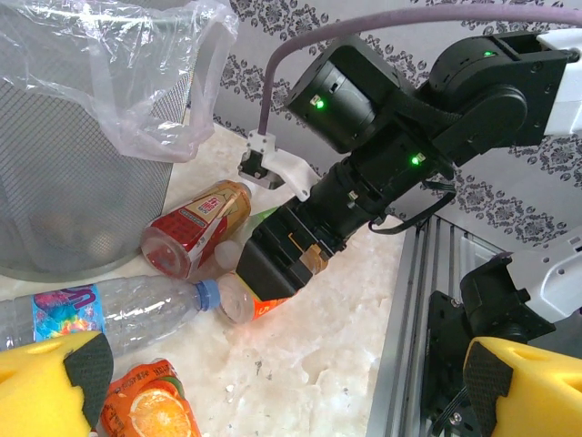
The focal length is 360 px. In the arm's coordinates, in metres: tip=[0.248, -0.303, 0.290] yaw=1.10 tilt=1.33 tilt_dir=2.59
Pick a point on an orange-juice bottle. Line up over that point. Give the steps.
Orange-juice bottle: pixel (146, 411)
Where the gripper would land: below the image
Error right in the image ≈ -0.038 m
Error up in the image ≈ 0.059 m
Image right, in the arm's axes = (cos(yaw), sin(yaw)) = (cos(1.10), sin(1.10)) = (0.454, 0.891)
Image up, in the arm's axes = (-sin(yaw), cos(yaw)) = (-0.891, 0.454)
Move = error right × image right + error up × image up = -0.038 × (0.454, 0.891) + 0.059 × (-0.891, 0.454) = (-0.070, -0.007) m
Goal = tip + move = (0.248, -0.303) + (-0.070, -0.007) = (0.178, -0.310) m
Distance to move = √((-0.070)² + (-0.007)²) = 0.070 m
Already lined up (within 0.02 m)? 0.070 ≥ 0.02, so no
